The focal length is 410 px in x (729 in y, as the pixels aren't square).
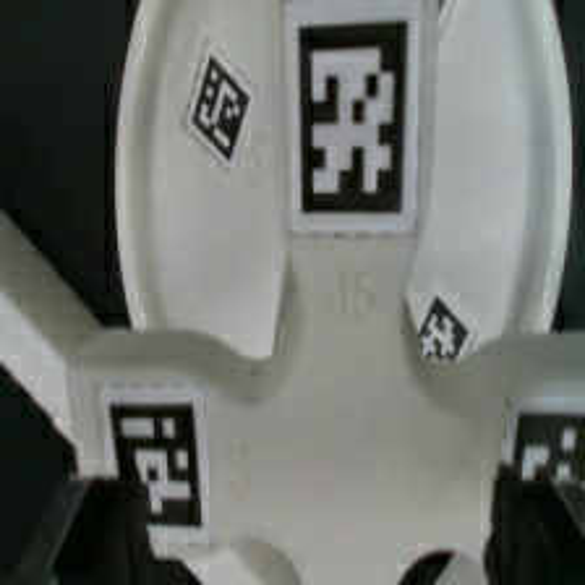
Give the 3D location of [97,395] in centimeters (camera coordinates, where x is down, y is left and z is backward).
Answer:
(1.4, 4.7, -9.7)

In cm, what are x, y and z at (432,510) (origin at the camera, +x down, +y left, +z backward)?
(2.9, -3.1, -9.5)

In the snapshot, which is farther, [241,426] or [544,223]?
[544,223]

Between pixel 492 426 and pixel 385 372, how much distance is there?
0.079ft

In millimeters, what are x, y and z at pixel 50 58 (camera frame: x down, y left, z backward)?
(-61, 117, -197)

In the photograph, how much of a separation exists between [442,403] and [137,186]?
0.158 metres

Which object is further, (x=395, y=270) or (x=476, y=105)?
(x=476, y=105)

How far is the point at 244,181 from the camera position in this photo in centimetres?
19.9

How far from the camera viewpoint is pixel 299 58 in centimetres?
7.7

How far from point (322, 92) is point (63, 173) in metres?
0.178

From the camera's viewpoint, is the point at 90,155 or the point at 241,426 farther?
the point at 90,155

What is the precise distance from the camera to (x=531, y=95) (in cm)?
18.3

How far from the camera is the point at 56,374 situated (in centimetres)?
19.2

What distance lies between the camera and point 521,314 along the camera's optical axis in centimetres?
20.4

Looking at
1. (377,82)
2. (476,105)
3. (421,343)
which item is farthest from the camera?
(421,343)

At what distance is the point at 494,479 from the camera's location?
0.092 m

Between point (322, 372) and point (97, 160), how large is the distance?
16.2 cm

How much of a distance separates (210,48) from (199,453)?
12.2 cm

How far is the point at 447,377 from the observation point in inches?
3.74

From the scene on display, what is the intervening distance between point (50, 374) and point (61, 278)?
0.037 m

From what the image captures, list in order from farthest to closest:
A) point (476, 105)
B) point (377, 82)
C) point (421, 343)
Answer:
1. point (421, 343)
2. point (476, 105)
3. point (377, 82)

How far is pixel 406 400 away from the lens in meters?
0.091

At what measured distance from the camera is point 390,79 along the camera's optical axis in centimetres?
7.6
